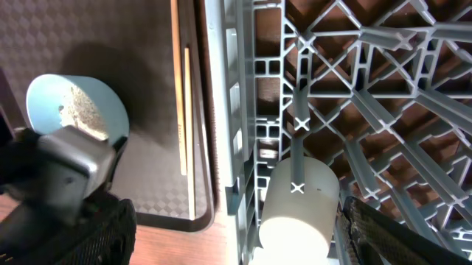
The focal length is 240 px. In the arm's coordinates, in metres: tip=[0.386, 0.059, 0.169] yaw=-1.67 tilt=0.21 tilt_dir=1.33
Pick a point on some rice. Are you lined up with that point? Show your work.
Rice: at (79, 112)
Going straight down, the gripper lands at: (268, 100)
Error right in the picture ~ -0.232 m
Error up in the picture ~ -0.026 m
Picture right, in the arm's axes = (cos(yaw), sin(yaw)) = (cos(-1.67), sin(-1.67)) = (-0.099, -0.995)
Picture up, in the arm's axes = (-sin(yaw), cos(yaw)) = (0.995, -0.099)
Move = error right * picture right + error up * picture up = -0.232 * (-0.099, -0.995) + (-0.026) * (0.995, -0.099) = (-0.003, 0.233) m
Goal = tip + move = (0.386, 0.059) + (-0.003, 0.233) = (0.383, 0.292) m
Distance to move = sqrt((-0.003)**2 + 0.233**2) = 0.233 m
Lined up (within 0.02 m)? 0.233 >= 0.02, so no
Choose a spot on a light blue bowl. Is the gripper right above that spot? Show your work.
Light blue bowl: at (49, 87)
Going straight down, the gripper lands at: (268, 100)
Error right in the picture ~ -0.251 m
Error up in the picture ~ 0.007 m
Picture right, in the arm's axes = (cos(yaw), sin(yaw)) = (cos(-1.67), sin(-1.67)) = (-0.099, -0.995)
Picture up, in the arm's axes = (-sin(yaw), cos(yaw)) = (0.995, -0.099)
Move = error right * picture right + error up * picture up = -0.251 * (-0.099, -0.995) + 0.007 * (0.995, -0.099) = (0.032, 0.249) m
Goal = tip + move = (0.386, 0.059) + (0.032, 0.249) = (0.418, 0.308) m
Distance to move = sqrt(0.032**2 + 0.249**2) = 0.251 m
Lined up (within 0.02 m)? 0.251 >= 0.02, so no
